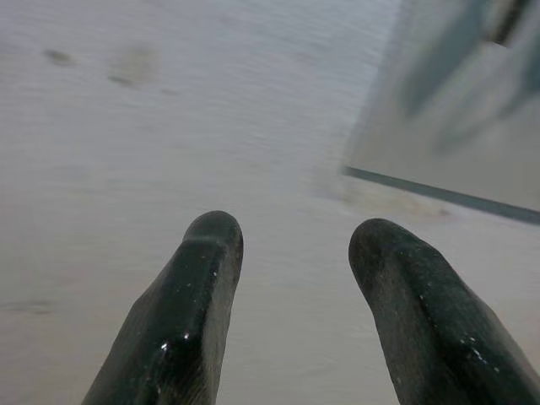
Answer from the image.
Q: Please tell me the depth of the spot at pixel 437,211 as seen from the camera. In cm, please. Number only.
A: 27.2
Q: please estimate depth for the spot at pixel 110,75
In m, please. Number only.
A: 0.189
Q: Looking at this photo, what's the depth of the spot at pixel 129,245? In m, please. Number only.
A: 0.243
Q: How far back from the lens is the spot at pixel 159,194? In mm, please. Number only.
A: 229
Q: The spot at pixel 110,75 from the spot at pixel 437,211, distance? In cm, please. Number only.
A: 24.9
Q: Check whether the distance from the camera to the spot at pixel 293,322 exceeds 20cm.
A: yes
